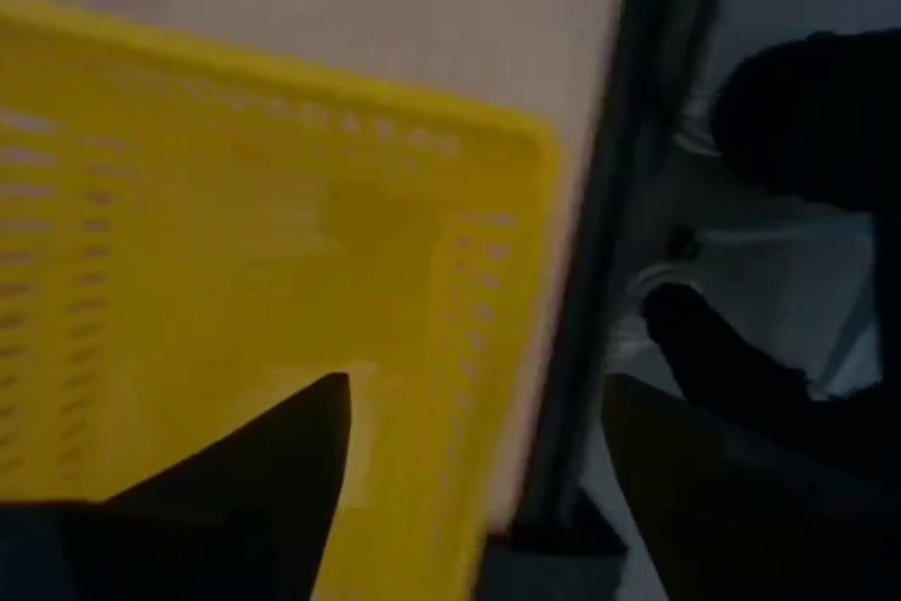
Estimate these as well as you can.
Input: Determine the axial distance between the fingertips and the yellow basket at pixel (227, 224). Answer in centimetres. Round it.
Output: About 6cm.
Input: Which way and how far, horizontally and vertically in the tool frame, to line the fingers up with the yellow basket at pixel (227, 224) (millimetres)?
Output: Move 70mm to the left and 24mm up.
